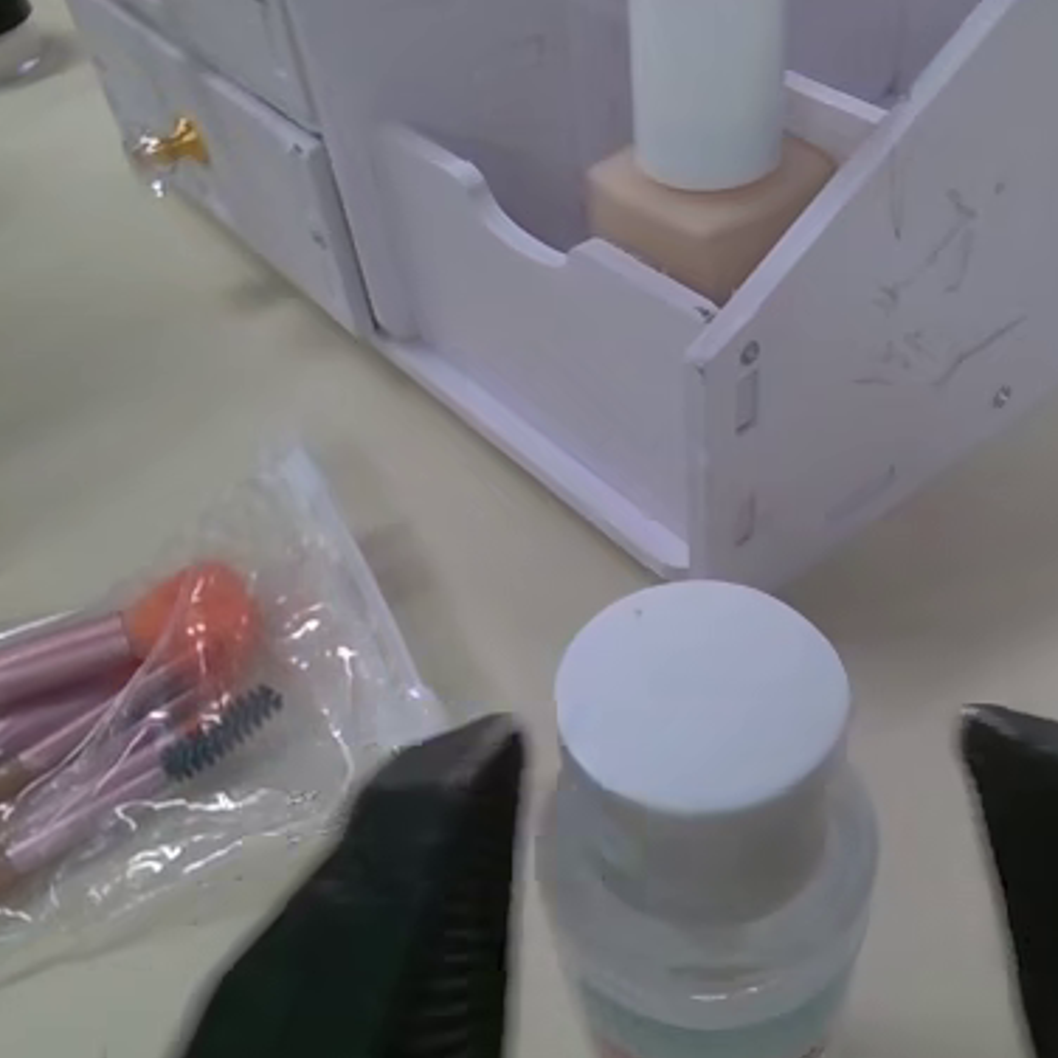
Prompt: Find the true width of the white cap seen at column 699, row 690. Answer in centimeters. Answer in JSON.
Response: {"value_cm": 2.2}

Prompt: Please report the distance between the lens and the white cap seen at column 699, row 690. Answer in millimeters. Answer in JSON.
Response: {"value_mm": 85}

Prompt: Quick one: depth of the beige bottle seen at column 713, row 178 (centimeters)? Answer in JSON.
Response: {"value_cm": 17.9}

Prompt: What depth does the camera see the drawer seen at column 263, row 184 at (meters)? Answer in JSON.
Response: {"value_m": 0.266}

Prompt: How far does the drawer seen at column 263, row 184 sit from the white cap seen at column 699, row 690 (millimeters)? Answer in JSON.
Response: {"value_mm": 235}

